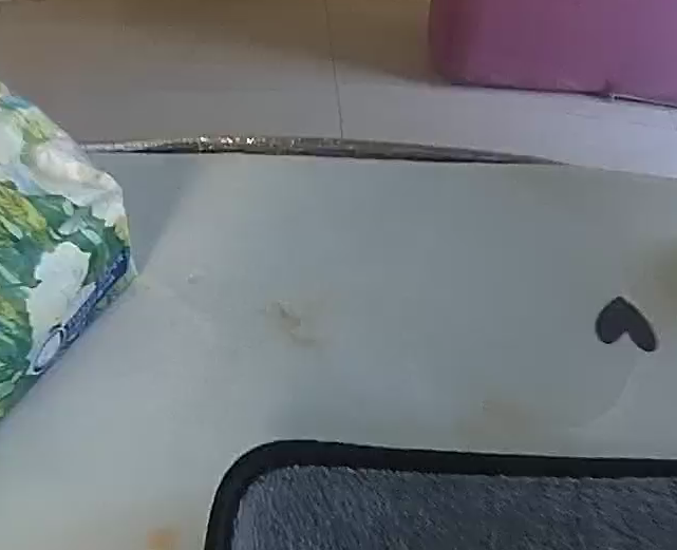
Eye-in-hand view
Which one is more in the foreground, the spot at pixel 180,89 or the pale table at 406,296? the pale table at 406,296
